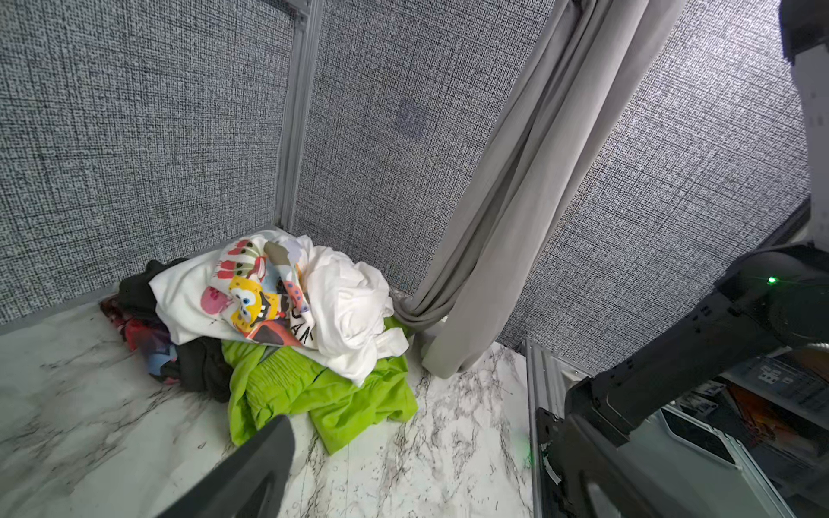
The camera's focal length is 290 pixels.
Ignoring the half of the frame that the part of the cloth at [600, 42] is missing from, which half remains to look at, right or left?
right
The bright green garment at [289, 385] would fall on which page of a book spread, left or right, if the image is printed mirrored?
right
